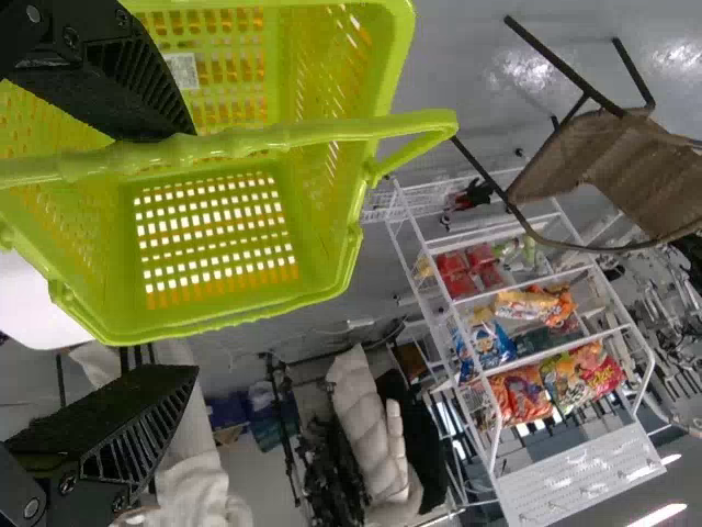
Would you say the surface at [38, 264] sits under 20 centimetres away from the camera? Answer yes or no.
no
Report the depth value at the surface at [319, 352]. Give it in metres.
3.785
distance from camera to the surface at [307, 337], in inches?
134.0
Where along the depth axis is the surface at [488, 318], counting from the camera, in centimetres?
175.7
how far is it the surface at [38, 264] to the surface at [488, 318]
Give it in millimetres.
1675
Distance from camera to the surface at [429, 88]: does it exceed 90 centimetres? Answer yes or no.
yes
